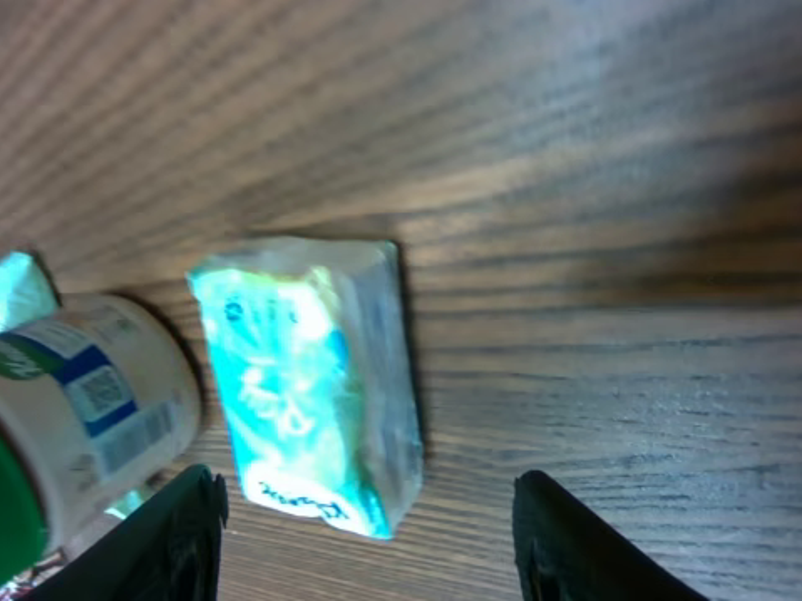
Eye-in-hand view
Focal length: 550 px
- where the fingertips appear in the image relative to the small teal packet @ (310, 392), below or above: below
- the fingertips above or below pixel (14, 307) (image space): below
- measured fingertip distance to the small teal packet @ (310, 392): 35 mm
